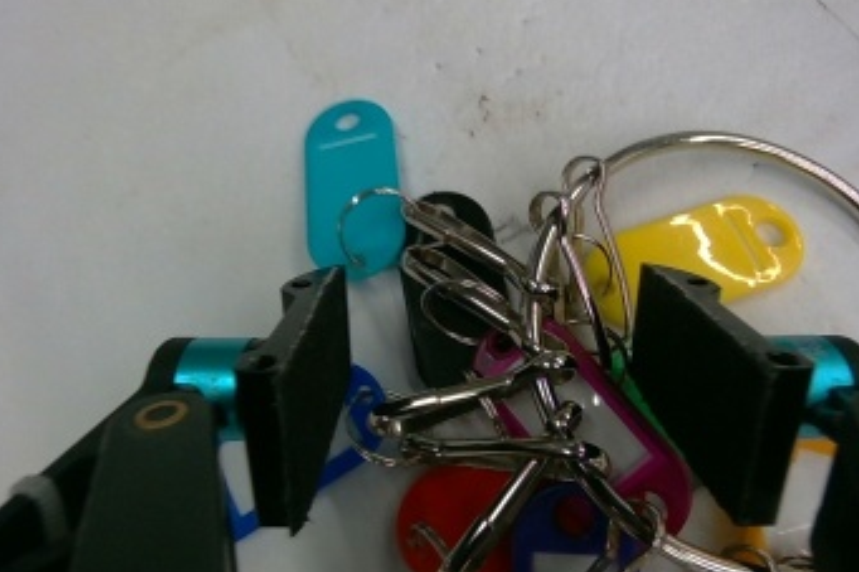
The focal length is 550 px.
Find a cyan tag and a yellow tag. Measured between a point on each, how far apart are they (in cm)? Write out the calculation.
Cyan tag: pixel (343, 182), depth: about 12.4 cm
Yellow tag: pixel (719, 240), depth: about 11.7 cm
Offset in the image plane: about 8.3 cm
Depth offset = 12.4 - 11.7 = 0.7 cm
Straight-line distance = sqrt(offset in the image plane^2 + depth offset^2) = sqrt(8.3^2 + 0.7^2) = 8.3 cm
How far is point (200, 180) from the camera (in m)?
0.13
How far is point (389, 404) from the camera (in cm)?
9.8
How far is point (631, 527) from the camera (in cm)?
8.9
